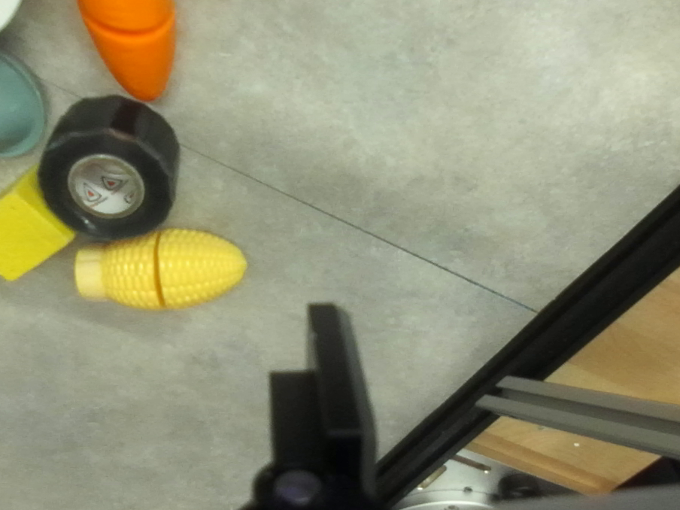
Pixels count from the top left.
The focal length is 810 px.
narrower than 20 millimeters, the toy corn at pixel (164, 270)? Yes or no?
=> no
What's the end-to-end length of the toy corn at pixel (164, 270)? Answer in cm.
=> 7.9
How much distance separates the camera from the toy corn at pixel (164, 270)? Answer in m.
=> 0.362
